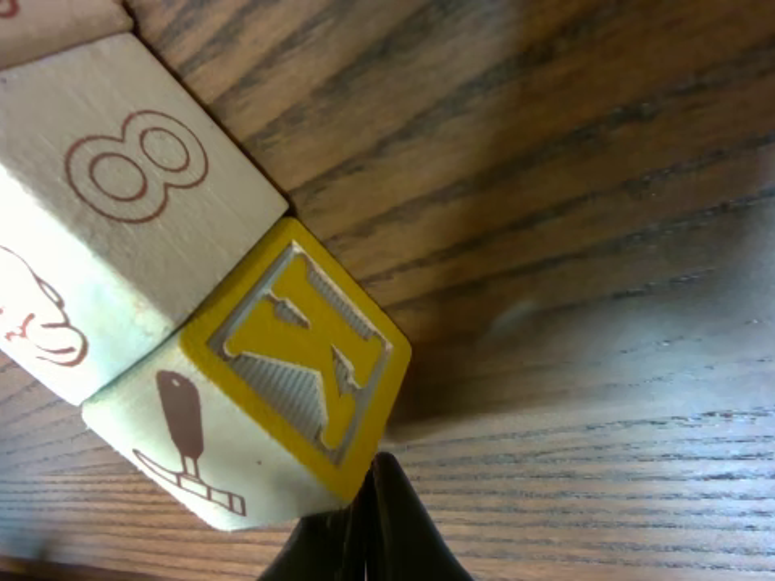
**Question:** What does the small wooden block @ (244, 417) measure across? Answer in a sentence.
**Answer:** Measured across, the small wooden block @ (244, 417) comes to 4.0 centimetres.

**Question:** How far is the small wooden block @ (244, 417) from where the picture was taken? Answer in a sentence.
**Answer:** The small wooden block @ (244, 417) lies at roughly 6.3 centimetres from the camera.

